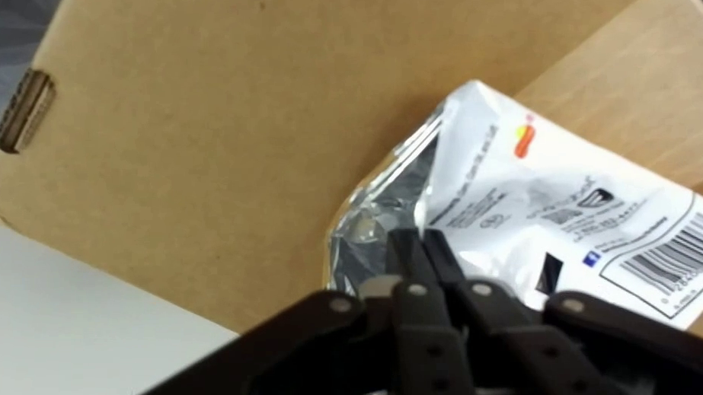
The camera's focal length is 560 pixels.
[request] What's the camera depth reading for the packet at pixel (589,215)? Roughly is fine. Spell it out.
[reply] seven inches
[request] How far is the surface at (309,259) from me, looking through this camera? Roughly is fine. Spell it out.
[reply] nine inches
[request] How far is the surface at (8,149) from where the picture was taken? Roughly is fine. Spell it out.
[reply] seven inches
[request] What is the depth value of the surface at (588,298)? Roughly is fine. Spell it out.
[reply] five inches
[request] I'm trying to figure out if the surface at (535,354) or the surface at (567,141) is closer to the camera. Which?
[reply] the surface at (535,354)
